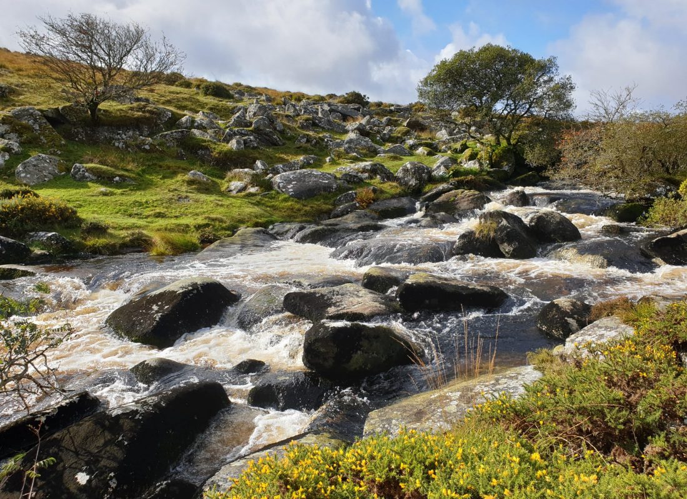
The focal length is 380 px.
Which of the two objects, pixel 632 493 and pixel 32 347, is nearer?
pixel 632 493

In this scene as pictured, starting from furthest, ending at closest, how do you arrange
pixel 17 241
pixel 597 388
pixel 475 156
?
pixel 475 156, pixel 17 241, pixel 597 388

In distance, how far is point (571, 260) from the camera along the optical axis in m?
15.6

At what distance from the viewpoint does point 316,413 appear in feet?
24.2

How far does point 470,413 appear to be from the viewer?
549 cm

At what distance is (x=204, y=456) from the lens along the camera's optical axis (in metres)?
6.27

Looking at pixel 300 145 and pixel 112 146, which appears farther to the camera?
pixel 300 145

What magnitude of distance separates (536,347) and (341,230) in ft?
46.3

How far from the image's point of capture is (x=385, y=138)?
46.8m

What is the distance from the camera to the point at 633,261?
48.4ft

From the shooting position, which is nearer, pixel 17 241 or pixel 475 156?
pixel 17 241

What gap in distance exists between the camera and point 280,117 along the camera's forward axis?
43719mm

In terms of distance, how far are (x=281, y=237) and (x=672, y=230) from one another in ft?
63.9

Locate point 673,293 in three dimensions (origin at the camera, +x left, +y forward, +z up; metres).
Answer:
(-10.41, 11.96, -1.39)

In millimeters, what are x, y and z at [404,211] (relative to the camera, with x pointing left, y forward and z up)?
(-4204, 26188, 2609)

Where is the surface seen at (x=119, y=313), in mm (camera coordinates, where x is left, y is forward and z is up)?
(6931, 11742, -1982)

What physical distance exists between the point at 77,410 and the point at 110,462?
225 centimetres

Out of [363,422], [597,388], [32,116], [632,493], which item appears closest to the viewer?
[632,493]

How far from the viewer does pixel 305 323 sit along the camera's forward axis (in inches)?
433

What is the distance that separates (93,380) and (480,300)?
35.0 feet

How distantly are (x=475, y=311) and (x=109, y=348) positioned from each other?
416 inches

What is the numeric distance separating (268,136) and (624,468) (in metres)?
36.7

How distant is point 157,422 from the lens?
623 centimetres
